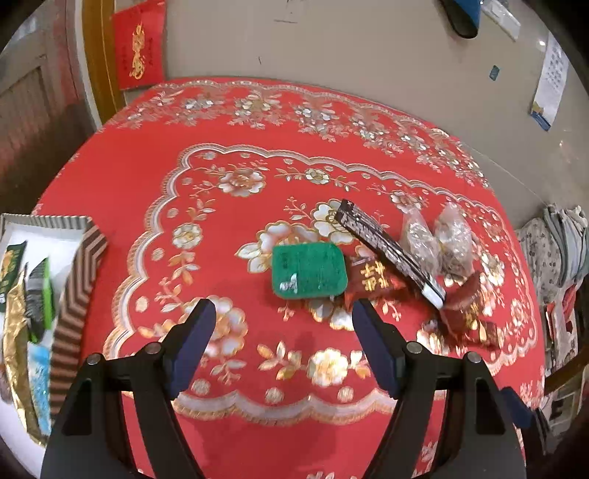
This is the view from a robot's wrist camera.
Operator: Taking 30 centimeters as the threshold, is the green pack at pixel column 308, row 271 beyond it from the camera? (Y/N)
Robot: N
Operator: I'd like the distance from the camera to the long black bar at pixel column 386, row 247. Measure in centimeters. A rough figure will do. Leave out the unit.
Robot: 16
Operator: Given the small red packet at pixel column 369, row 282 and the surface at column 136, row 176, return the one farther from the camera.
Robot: surface at column 136, row 176
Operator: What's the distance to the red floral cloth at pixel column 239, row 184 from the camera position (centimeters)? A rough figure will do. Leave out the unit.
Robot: 23
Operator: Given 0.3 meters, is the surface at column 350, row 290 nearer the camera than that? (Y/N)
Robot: Y
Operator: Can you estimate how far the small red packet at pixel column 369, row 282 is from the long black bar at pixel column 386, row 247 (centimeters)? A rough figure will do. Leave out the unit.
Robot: 3
